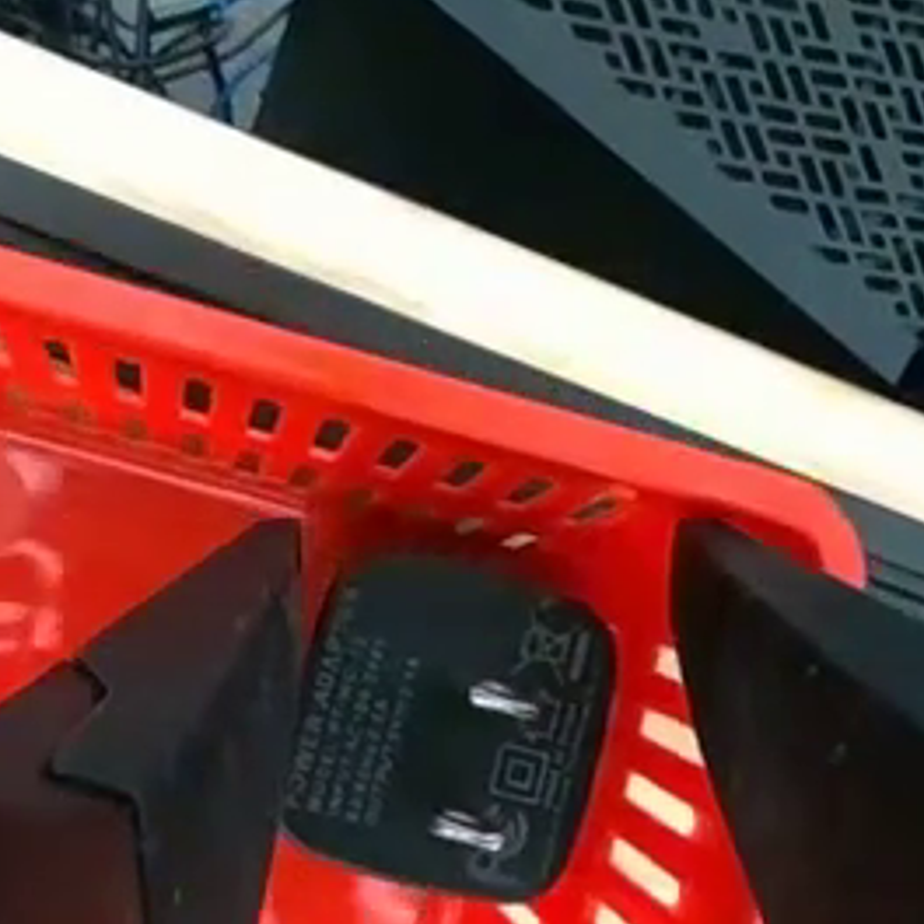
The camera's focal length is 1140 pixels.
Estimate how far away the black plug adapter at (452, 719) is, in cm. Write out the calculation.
Actual span: about 3.3 cm
Opposite edges: (420, 883), (484, 564)
Span in pixels = sqrt((484 - 420)^2 + (883 - 564)^2) = 325 px
Depth = focal length * actual span / span in pixels = 1140 * 3.3 / 325 = 11.6 cm
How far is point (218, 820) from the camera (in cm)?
7.4
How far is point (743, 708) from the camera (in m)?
0.090
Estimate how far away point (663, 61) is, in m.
0.439
